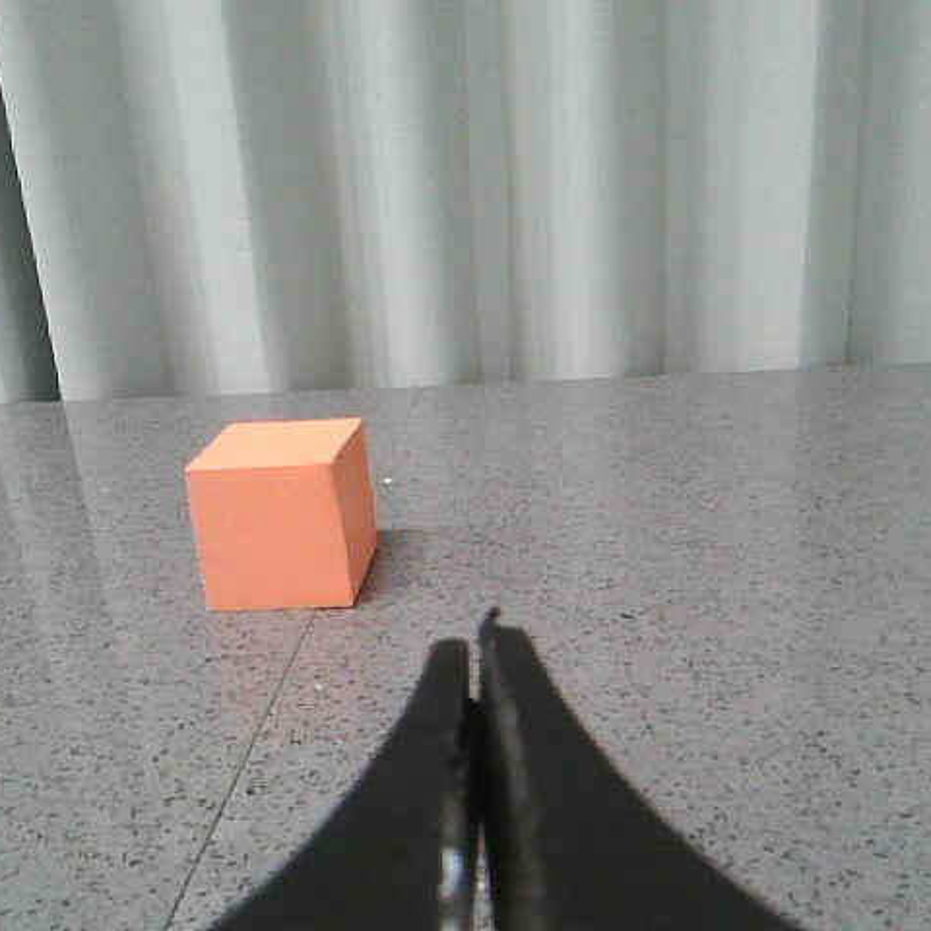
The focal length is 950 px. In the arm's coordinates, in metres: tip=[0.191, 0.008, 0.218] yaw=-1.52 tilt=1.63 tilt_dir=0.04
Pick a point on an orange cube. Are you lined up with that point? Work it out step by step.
Orange cube: pixel (278, 516)
Spot straight below the gripper: below the picture
Gap right in the picture: about -0.081 m
Gap up in the picture: about 0.249 m
Picture right, in the arm's axes = (cos(yaw), sin(yaw)) = (cos(-1.52), sin(-1.52)) = (0.051, -0.999)
Picture up, in the arm's axes = (-sin(yaw), cos(yaw)) = (0.999, 0.051)
Move = gap right * picture right + gap up * picture up = -0.081 * (0.051, -0.999) + 0.249 * (0.999, 0.051) = (0.245, 0.094) m
Target = tip + move = (0.191, 0.008) + (0.245, 0.094) = (0.436, 0.102) m
Distance to move = sqrt(0.245^2 + 0.094^2) = 0.262 m
Lined up (within 0.02 m)? 0.262 >= 0.02, so no
